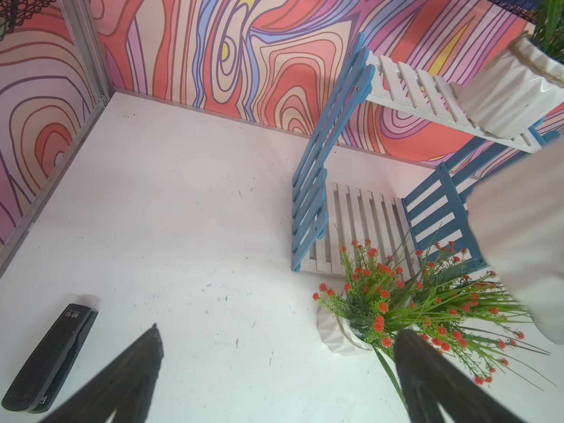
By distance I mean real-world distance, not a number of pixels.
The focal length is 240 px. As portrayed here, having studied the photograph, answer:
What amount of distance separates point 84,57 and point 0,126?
23.6 centimetres

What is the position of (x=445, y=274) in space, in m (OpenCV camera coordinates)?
(0.242, 0.088, 0.359)

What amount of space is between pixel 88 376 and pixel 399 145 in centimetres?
82.6

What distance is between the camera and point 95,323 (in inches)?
12.51

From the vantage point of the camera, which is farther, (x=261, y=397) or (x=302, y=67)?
(x=302, y=67)

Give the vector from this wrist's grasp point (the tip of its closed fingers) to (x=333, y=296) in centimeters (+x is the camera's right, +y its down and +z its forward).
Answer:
(6.8, 5.2, 20.9)

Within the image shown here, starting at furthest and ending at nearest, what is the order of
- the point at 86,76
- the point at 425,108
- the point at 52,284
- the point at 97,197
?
the point at 86,76, the point at 97,197, the point at 52,284, the point at 425,108

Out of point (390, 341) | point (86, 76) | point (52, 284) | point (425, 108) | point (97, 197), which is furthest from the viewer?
point (86, 76)

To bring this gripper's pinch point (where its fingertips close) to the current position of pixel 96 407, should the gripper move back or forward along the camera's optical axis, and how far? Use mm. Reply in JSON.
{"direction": "back", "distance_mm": 33}

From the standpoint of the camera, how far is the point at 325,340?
0.382m

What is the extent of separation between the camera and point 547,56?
0.271 meters

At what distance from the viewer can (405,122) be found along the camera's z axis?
66.5 cm

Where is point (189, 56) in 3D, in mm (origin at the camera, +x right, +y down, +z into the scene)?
(-206, -323, 514)

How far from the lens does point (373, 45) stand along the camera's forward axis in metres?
0.519

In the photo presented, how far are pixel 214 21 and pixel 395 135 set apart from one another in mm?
540

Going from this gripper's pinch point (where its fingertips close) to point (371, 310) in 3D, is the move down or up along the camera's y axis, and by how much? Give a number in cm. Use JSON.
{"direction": "down", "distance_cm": 6.9}

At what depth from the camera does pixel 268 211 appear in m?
0.489

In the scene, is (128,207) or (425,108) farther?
(128,207)

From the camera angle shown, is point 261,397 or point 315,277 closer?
point 261,397

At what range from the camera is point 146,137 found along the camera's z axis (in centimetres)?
49.2

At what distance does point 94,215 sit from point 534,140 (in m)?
0.683

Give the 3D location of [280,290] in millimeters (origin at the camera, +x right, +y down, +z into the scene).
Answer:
(-3, 129, 415)

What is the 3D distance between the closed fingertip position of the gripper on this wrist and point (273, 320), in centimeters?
31.3

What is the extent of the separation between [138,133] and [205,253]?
0.295 meters

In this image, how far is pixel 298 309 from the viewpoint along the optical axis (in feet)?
1.337

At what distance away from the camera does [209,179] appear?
487mm

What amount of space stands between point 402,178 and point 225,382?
624 mm
